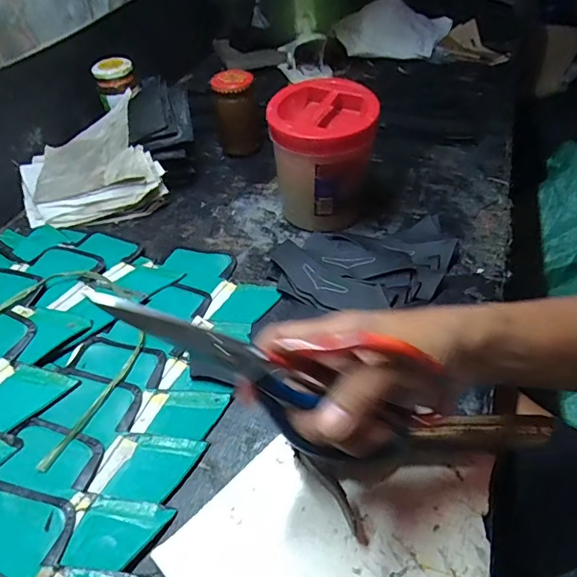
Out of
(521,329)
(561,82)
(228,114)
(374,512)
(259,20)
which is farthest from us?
(561,82)

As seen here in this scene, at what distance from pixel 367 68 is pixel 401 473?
0.774m

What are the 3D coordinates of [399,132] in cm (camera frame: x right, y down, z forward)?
(16.9, -23.6, 71.5)

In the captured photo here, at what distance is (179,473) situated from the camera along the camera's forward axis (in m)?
0.373

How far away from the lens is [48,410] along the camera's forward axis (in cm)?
40.3

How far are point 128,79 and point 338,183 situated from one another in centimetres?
38.1

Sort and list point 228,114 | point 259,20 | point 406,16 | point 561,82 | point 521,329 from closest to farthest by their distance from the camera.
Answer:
point 521,329
point 228,114
point 406,16
point 259,20
point 561,82

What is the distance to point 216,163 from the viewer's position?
70.3 centimetres

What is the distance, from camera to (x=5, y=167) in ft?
2.132

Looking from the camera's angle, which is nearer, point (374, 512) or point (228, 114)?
point (374, 512)

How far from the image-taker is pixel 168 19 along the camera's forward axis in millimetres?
991

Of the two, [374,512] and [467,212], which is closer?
[374,512]

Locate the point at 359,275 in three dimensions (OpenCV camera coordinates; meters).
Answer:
(0.074, -0.014, 0.490)

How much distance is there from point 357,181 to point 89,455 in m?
0.425

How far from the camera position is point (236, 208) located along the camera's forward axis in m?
0.625

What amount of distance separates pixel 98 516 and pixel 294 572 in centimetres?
14.9

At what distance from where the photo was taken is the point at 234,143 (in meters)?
0.695

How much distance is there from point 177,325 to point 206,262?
0.307 metres

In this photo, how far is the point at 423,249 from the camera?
1.727 ft

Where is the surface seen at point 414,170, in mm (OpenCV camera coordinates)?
(174, -163, 653)

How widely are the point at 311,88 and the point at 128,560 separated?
1.609ft

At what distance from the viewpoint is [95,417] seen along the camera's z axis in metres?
0.396

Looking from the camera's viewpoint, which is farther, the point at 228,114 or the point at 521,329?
the point at 228,114
